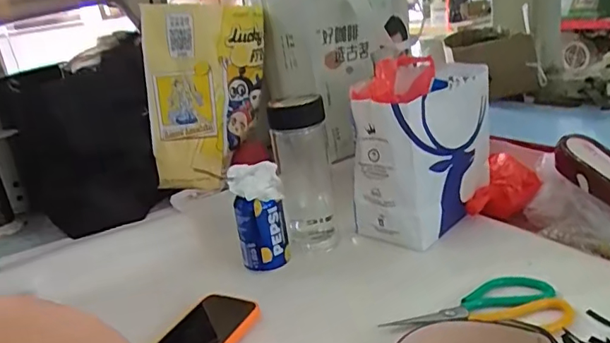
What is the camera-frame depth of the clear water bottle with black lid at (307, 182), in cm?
73.2
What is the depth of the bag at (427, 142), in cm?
75.8
